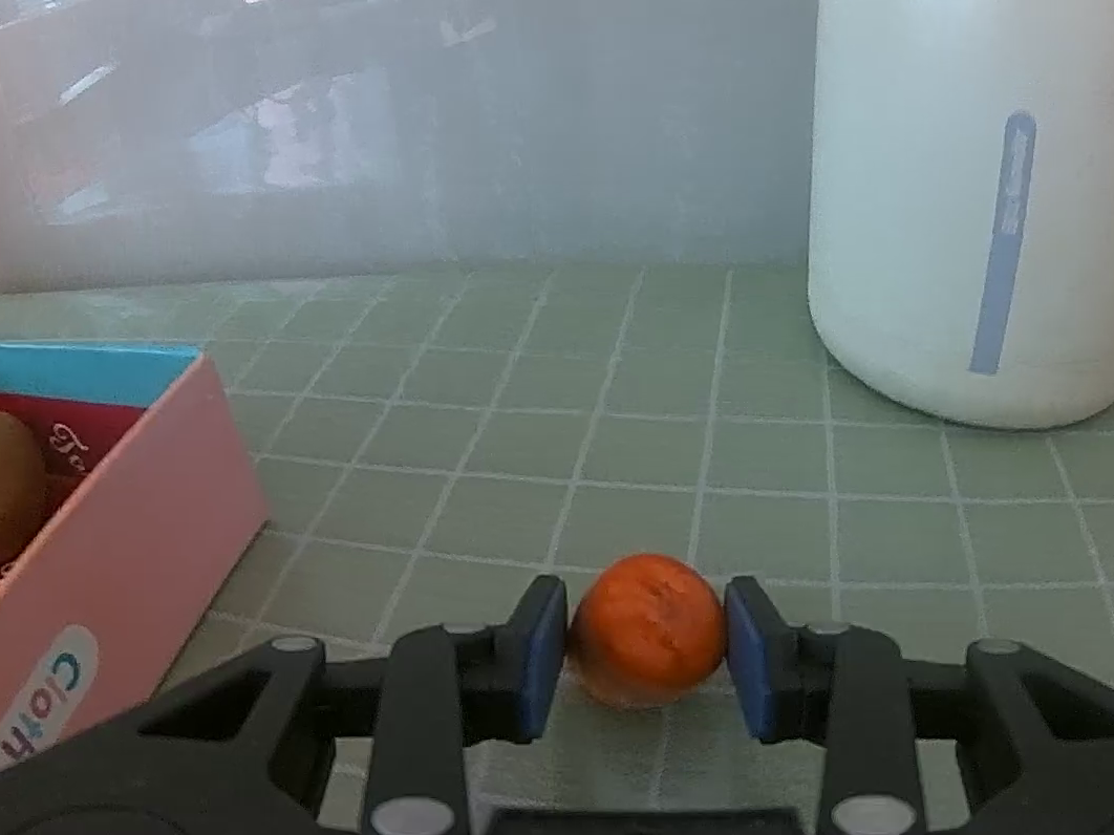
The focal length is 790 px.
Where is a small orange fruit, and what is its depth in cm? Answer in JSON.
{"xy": [648, 644], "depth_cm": 12.5}
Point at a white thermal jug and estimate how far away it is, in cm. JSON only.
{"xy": [1005, 107], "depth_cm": 17.5}
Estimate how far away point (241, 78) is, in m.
0.332
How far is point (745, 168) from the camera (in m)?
0.324
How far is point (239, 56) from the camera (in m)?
0.325
